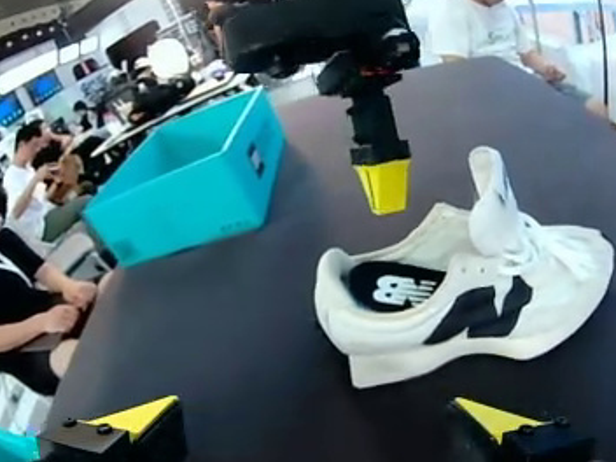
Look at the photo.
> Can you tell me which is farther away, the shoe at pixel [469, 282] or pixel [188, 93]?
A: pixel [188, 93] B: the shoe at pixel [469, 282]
A
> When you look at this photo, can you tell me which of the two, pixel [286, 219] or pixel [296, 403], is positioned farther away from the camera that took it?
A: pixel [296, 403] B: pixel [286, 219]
B
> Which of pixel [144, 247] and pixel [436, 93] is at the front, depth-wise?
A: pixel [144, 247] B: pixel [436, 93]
A
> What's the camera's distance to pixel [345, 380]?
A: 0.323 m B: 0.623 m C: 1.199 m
A
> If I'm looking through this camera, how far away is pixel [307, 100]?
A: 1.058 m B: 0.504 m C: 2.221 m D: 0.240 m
A
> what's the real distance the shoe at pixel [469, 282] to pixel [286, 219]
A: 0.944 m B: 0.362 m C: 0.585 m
B
